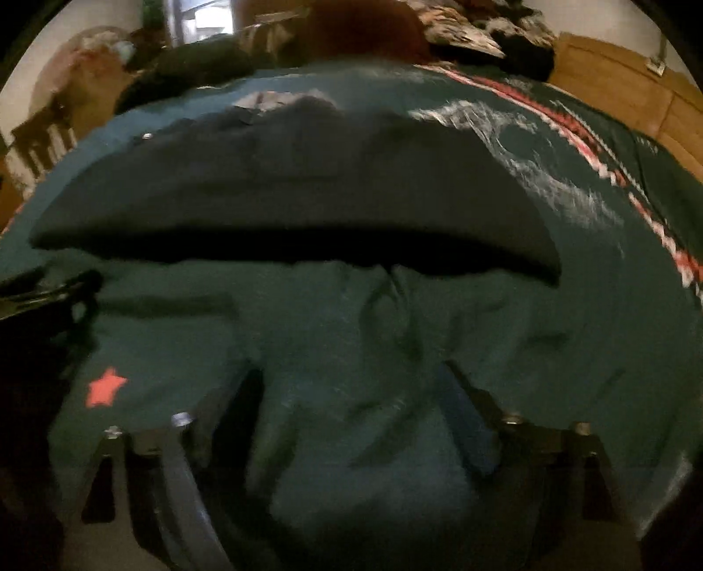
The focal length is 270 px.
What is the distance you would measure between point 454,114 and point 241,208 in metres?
0.37

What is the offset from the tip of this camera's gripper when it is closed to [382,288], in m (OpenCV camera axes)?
(0.015, -0.040, 0.005)

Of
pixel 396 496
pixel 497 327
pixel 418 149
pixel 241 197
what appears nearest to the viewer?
pixel 396 496

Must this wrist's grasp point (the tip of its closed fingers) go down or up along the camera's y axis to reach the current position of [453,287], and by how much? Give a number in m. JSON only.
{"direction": "up", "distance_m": 0.041}

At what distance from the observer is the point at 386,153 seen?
0.632 feet

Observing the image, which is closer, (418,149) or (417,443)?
(417,443)

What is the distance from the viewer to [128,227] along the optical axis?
5.52 inches

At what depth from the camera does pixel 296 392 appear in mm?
106

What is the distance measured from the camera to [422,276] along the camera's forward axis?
0.14 m

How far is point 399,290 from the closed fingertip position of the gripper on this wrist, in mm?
46

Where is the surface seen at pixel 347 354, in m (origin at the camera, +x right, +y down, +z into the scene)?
(-0.001, 0.026, 0.116)

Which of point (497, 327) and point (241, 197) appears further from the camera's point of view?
point (241, 197)

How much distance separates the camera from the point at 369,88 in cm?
43.1

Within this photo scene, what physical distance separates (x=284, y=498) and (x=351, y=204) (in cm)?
14.3

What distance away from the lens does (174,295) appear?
13.6cm

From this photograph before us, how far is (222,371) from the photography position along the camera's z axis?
11.0 centimetres

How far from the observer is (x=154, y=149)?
8.15 inches

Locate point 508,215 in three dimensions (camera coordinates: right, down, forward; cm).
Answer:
(10.3, -5.2, 14.9)

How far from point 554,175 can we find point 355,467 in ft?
1.17

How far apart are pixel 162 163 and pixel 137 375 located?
7.68 inches

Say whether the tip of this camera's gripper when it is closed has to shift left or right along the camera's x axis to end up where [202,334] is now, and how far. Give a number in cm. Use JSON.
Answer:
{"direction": "left", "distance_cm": 7.6}

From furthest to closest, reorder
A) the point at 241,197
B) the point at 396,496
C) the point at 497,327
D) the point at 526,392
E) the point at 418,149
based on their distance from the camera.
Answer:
the point at 418,149
the point at 241,197
the point at 497,327
the point at 526,392
the point at 396,496

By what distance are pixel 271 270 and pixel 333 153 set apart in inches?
4.47

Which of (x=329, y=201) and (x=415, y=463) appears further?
(x=329, y=201)

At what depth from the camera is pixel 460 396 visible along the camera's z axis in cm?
8.8

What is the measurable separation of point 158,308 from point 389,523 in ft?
0.53

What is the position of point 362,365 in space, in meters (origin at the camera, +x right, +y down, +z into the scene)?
(0.005, 0.030, 0.113)
